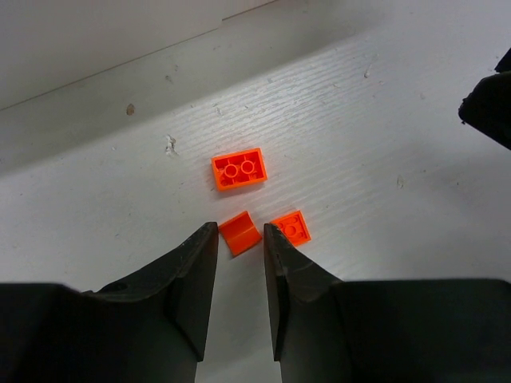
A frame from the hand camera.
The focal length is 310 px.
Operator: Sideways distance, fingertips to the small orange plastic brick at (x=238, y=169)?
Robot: 3 mm to the left
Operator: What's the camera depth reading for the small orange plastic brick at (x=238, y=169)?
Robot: ~152 mm
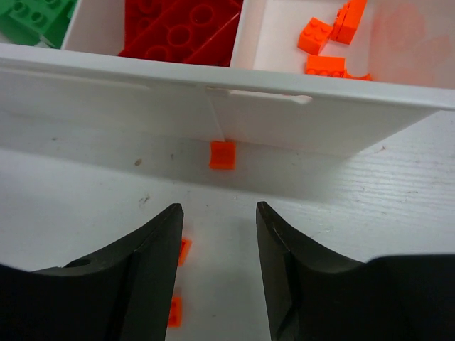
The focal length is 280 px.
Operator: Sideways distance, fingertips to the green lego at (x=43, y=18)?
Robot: 119 mm to the left
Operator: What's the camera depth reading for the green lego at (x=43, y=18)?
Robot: ~187 mm
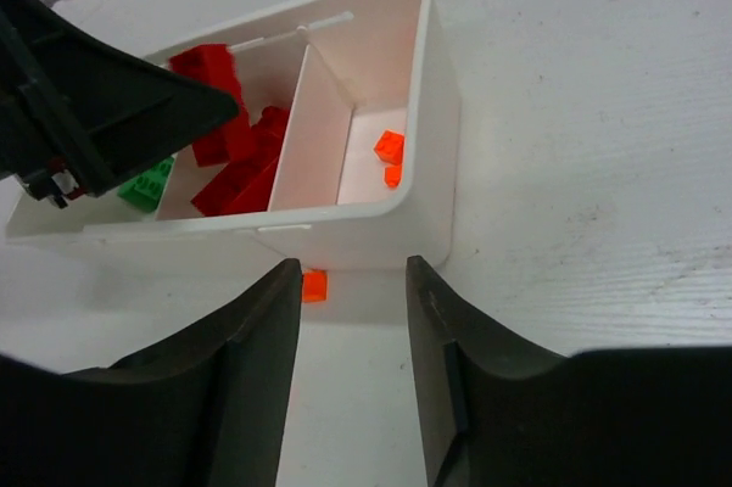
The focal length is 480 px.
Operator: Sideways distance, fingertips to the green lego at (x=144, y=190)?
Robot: 166 mm to the left
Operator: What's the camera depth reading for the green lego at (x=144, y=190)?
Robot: ~365 mm
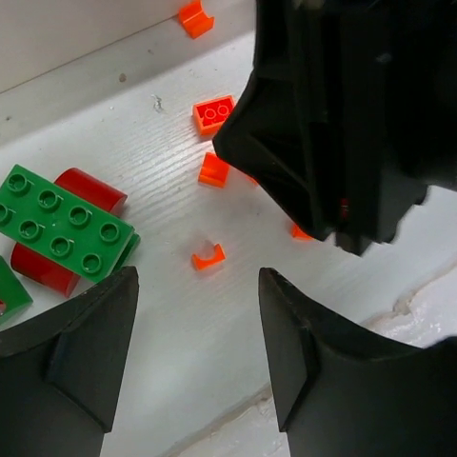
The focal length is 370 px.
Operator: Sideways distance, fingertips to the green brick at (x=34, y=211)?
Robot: 78 mm to the left
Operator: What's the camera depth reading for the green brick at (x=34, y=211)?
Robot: ~171 mm
